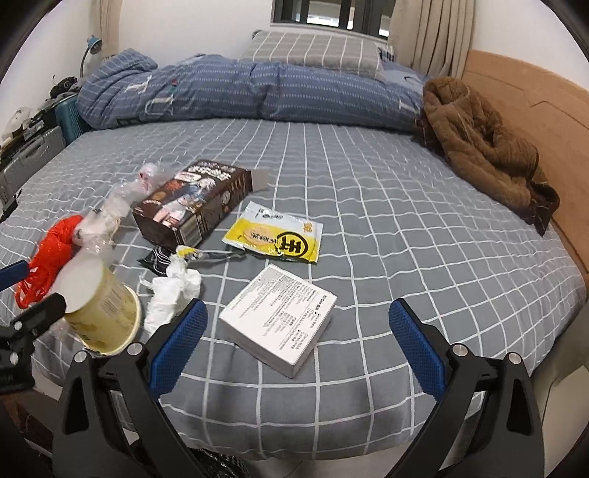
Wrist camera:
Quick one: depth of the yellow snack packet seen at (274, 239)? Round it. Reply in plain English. About 27 centimeters.
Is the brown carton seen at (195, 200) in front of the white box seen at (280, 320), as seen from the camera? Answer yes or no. no
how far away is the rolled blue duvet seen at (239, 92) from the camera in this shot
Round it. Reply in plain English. Somewhere near 63 centimeters.
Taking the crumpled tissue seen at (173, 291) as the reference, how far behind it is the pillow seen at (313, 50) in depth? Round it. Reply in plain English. Roughly 53 centimeters farther from the camera.
